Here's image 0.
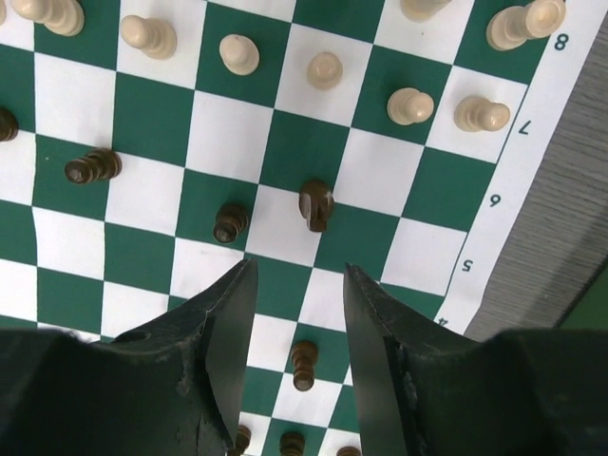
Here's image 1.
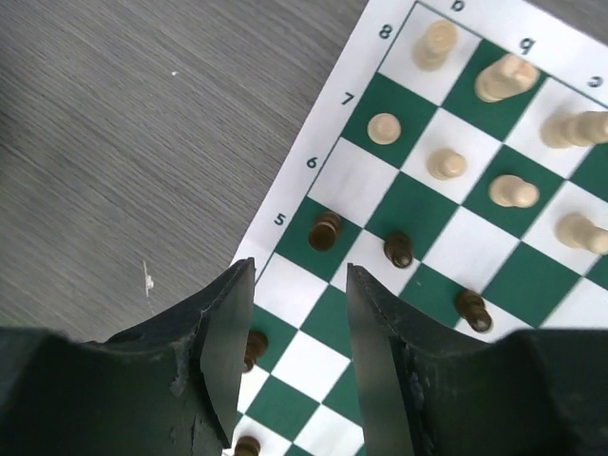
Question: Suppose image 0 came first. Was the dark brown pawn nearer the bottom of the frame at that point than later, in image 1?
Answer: no

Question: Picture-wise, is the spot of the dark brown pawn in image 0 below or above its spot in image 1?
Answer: above

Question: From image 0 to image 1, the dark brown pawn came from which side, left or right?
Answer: left

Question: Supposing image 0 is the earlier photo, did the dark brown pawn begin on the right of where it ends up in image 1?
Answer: no

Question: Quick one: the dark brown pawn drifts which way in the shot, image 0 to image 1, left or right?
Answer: right

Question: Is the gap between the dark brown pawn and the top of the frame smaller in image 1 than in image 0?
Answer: no

